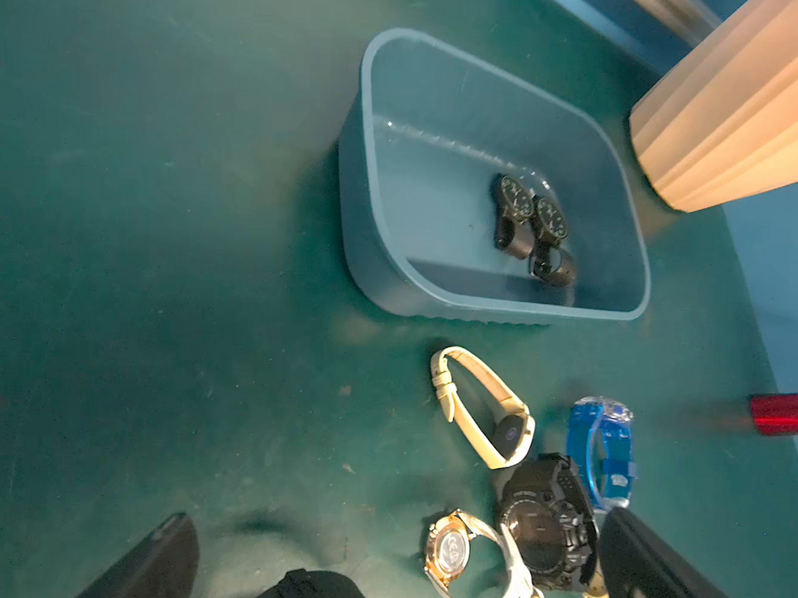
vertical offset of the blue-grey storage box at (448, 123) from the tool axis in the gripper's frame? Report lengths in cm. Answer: 4.7cm up
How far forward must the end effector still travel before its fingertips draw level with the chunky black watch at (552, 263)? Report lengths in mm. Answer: 229mm
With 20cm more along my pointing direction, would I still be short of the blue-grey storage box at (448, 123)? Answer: Yes
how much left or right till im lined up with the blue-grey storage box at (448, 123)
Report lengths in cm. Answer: 3.7cm right
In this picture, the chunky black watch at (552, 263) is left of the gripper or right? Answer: Right
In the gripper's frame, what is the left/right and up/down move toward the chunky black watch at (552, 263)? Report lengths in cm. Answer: 12.2cm right, 4.9cm down
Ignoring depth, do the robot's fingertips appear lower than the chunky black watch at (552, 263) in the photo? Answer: Yes
